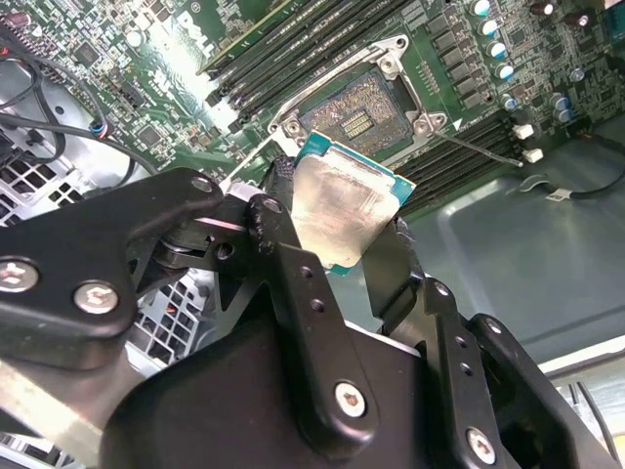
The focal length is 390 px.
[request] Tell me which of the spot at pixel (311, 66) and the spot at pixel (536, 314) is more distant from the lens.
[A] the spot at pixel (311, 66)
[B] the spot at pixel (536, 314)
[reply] A
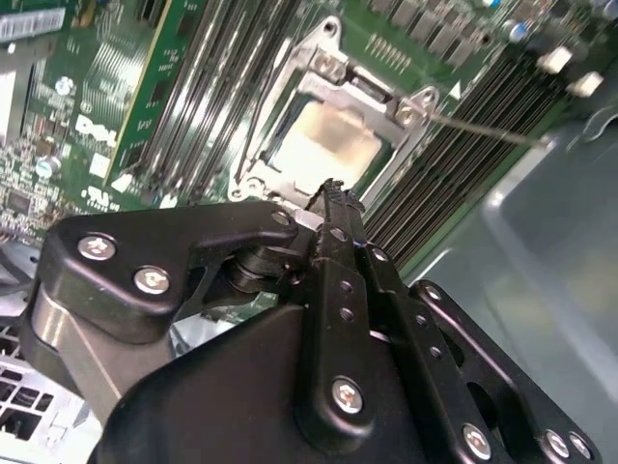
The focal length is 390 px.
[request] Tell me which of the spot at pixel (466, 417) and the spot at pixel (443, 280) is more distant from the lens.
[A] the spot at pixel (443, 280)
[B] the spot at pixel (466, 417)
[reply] A
